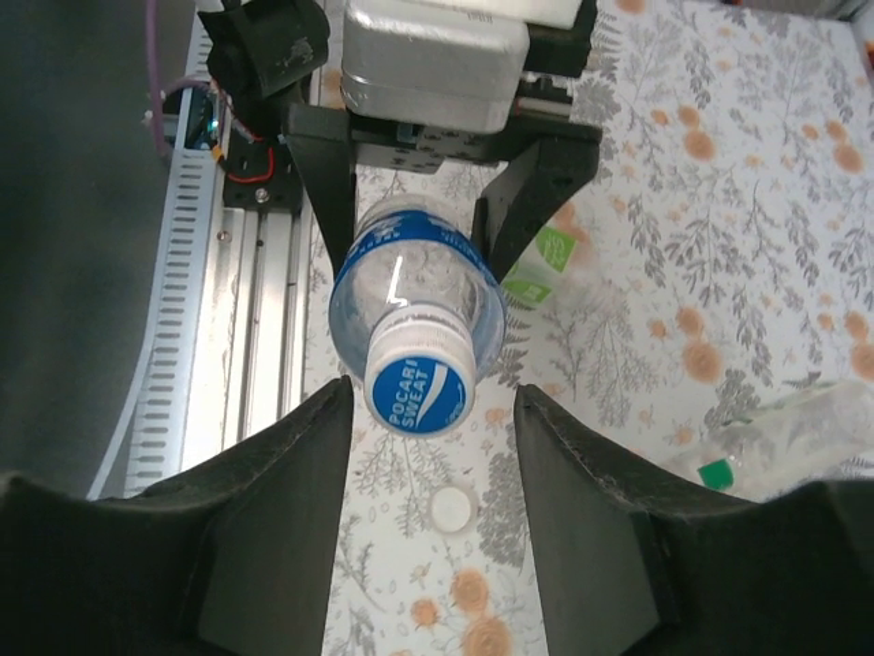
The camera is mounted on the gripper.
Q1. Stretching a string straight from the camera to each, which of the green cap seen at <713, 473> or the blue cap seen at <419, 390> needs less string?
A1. the blue cap

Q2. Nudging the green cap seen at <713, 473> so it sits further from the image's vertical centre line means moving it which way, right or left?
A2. right

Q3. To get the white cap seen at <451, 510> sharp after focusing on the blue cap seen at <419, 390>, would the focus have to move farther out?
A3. yes

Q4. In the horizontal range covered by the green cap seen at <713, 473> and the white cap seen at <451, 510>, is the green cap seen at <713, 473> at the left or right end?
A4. right

